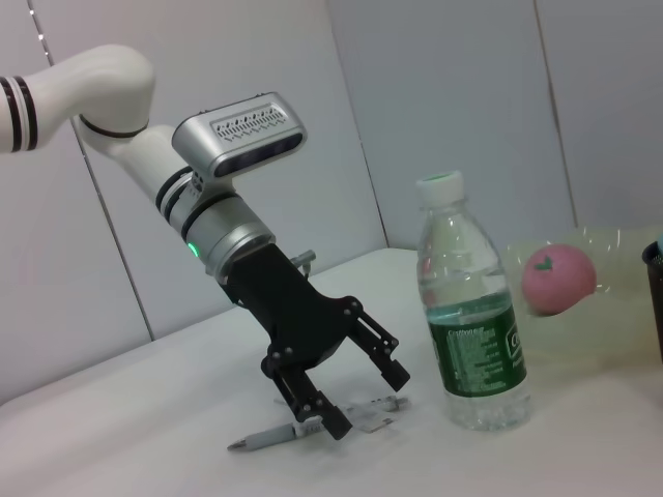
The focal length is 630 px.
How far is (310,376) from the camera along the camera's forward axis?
60.9 centimetres

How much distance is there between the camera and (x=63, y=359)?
82.3 cm

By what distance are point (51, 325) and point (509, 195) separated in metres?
0.597

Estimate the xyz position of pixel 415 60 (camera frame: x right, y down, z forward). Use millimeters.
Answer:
(98, -241, 800)

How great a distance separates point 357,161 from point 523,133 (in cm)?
34.3

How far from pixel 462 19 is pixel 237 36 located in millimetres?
330

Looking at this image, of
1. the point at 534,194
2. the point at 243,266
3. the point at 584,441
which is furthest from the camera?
the point at 534,194

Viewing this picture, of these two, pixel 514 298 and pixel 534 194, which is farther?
pixel 534 194

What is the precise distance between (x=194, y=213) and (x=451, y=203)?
0.189 m

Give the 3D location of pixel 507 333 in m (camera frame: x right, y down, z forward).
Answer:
(0.111, 0.055, 0.416)

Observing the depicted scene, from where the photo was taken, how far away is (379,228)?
1.017 m

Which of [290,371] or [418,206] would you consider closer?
[290,371]

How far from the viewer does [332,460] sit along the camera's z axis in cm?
45.0

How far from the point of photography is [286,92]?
922 millimetres

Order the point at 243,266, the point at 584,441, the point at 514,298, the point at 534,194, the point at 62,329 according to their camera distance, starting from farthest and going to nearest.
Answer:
1. the point at 62,329
2. the point at 534,194
3. the point at 514,298
4. the point at 243,266
5. the point at 584,441

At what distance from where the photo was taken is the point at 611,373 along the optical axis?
0.465 metres

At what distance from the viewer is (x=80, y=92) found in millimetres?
460

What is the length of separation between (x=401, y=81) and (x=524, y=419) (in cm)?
53.4

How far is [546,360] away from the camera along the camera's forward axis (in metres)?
0.510

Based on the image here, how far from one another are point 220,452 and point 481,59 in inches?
19.54

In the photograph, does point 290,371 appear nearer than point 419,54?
Yes

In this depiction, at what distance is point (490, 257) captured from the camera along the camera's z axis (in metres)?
0.413

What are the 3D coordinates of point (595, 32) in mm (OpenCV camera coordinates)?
(234, -199, 577)
